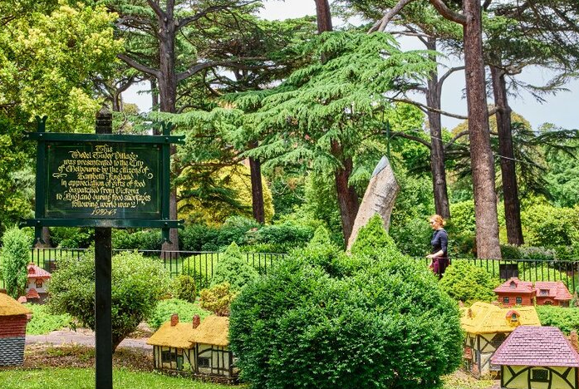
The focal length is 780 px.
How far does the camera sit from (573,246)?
94.2ft

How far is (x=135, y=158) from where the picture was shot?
857 centimetres

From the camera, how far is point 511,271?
16440 millimetres

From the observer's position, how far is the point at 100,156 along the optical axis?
8514 millimetres

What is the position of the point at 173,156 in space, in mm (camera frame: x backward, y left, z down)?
(-28027, 4192, -1362)

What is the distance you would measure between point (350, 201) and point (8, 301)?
14745 millimetres

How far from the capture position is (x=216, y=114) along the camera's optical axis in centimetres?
2478

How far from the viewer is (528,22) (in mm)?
29334

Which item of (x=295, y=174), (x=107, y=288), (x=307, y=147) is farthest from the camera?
(x=295, y=174)

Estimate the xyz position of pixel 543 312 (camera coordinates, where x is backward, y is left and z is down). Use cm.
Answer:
(-1412, -458, 212)

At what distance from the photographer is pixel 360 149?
23.6 metres

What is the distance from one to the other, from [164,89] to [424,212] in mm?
21255

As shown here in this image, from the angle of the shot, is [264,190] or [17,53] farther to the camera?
[264,190]

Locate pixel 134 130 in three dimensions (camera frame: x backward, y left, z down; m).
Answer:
(-26.75, 5.35, -2.22)

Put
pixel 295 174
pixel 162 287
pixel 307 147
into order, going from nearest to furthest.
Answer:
1. pixel 162 287
2. pixel 307 147
3. pixel 295 174

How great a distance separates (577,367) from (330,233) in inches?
922

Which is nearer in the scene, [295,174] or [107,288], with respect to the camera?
[107,288]

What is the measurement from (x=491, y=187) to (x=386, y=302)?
1265 cm

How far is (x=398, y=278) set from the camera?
31.7 feet

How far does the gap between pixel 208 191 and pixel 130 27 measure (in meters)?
7.72

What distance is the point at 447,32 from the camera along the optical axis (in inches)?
1162

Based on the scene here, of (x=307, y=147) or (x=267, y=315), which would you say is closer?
(x=267, y=315)

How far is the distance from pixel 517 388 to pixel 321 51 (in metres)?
16.0
